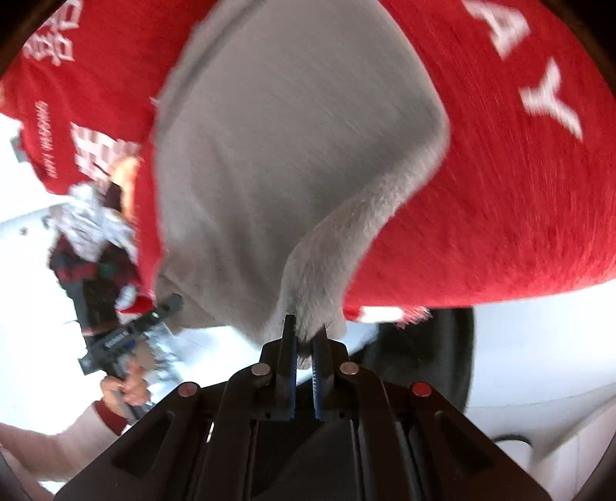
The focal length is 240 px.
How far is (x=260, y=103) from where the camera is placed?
162mm

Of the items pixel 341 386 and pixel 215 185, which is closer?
pixel 341 386

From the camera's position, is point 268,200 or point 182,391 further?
point 268,200

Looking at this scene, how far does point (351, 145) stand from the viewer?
14.0 cm

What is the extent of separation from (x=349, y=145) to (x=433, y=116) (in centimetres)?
6.1

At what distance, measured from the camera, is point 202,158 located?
0.708 feet

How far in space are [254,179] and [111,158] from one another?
73.5cm

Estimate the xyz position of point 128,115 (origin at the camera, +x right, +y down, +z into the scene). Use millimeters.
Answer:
(-462, -391, 413)

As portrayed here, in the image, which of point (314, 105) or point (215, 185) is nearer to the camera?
point (314, 105)

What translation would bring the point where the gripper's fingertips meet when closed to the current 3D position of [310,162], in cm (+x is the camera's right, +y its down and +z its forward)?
(0.6, -10.6, 2.7)

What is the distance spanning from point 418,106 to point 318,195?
3.71 inches

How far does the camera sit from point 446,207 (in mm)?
143

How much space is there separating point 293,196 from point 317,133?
5.0 cm

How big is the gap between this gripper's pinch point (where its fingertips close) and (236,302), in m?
0.099

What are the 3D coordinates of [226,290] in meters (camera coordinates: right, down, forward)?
(-0.069, 0.026, 0.215)

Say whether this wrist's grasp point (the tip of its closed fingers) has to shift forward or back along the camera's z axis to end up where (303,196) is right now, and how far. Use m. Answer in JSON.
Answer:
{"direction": "forward", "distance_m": 0.038}

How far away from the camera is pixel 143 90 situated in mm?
355

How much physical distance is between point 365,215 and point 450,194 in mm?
77

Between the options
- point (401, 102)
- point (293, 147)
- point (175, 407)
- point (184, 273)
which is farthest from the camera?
point (184, 273)

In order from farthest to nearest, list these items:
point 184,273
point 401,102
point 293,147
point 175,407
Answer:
point 184,273
point 293,147
point 401,102
point 175,407

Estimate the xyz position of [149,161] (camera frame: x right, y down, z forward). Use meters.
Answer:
(-0.384, -0.255, 0.474)

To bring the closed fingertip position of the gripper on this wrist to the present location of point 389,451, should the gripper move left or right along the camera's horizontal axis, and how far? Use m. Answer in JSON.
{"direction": "right", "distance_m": 0.021}

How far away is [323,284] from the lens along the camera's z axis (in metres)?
0.121

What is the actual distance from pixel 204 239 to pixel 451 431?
24.7 cm

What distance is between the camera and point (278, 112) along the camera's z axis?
0.156m

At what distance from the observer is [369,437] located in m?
0.048

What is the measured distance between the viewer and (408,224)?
6.53 inches
